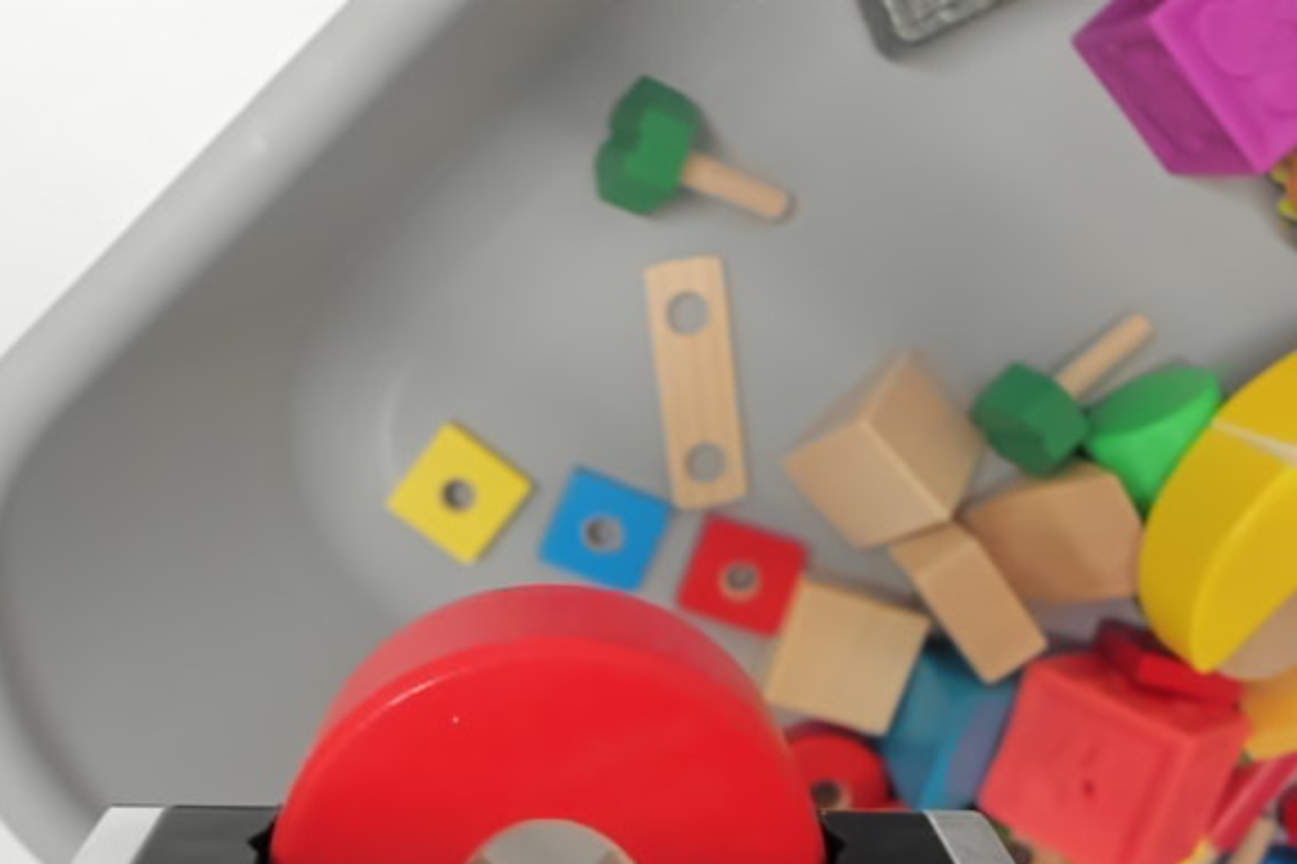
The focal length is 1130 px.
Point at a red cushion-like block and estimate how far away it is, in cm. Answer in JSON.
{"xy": [1109, 773], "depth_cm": 35.9}
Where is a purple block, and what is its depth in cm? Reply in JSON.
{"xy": [1199, 72], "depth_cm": 30.6}
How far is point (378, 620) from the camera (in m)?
0.396
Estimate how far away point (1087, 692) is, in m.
0.363
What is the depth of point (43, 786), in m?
0.298
